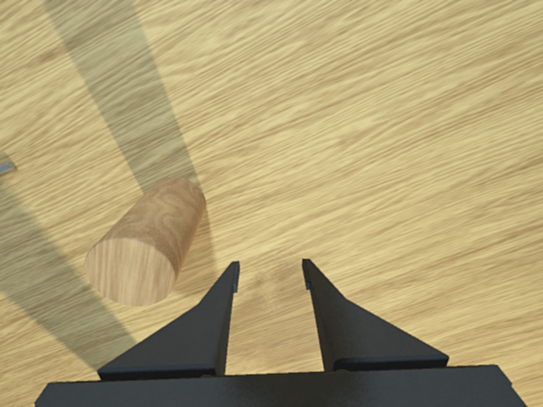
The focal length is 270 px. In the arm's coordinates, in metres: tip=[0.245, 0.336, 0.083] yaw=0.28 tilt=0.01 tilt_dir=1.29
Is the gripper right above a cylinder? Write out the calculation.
Cylinder: pixel (148, 244)
Spot straight below the gripper: (267, 183)
Error right in the image ≈ -0.062 m
Error up in the image ≈ 0.003 m
Image right, in the arm's axes = (cos(yaw), sin(yaw)) = (cos(0.28), sin(0.28)) = (0.961, 0.276)
Image up, in the arm's axes = (-sin(yaw), cos(yaw)) = (-0.276, 0.961)
Move = error right * image right + error up * image up = -0.062 * (0.961, 0.276) + 0.003 * (-0.276, 0.961) = (-0.060, -0.014) m
Target = tip + move = (0.245, 0.336) + (-0.060, -0.014) = (0.185, 0.322) m
Distance to move = sqrt((-0.060)^2 + (-0.014)^2) = 0.062 m
Lined up (within 0.02 m)? 0.062 >= 0.02, so no
